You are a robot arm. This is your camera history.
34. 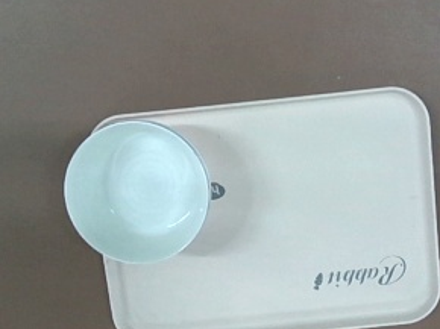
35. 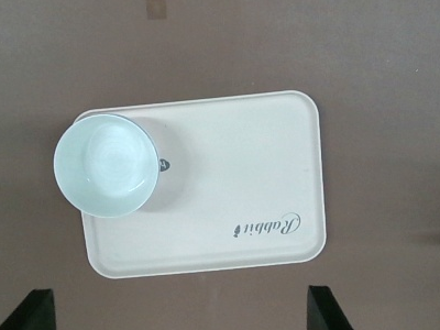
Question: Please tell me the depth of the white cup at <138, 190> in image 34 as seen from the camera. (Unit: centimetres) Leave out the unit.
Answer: 53.4

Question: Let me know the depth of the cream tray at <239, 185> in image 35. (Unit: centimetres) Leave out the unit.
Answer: 54.3

